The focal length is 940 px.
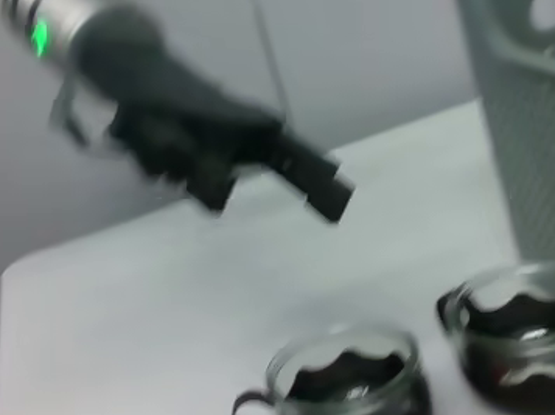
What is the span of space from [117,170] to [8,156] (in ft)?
0.337

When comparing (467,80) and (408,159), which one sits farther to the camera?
(467,80)

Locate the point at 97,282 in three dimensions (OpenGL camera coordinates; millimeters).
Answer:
(-141, -58, -737)

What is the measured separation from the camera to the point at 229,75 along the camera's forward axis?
90.7 cm

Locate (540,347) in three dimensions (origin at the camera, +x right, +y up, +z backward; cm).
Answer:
(12.0, -6.4, -43.5)

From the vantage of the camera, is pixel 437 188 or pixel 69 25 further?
pixel 437 188

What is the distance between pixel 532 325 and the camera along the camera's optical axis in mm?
501

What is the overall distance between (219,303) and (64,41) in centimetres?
21.8

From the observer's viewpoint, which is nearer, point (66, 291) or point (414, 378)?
point (414, 378)

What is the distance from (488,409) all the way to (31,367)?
317mm

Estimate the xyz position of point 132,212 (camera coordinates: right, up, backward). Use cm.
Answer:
(-14.4, -0.5, -93.4)

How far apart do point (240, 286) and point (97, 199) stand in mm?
309

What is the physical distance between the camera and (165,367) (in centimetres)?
59.1

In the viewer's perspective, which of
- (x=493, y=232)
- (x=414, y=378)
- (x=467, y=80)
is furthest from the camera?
(x=467, y=80)

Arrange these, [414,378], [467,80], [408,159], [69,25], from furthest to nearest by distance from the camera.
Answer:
[467,80], [408,159], [69,25], [414,378]

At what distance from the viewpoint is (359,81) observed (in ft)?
3.049

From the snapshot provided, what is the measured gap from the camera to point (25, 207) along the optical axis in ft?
3.003

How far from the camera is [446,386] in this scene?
499mm

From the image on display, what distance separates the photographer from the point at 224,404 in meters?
0.537

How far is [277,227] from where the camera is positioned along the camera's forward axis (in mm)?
739

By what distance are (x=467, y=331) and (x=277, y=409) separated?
98 millimetres

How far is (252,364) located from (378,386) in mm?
104

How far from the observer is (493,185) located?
0.703m
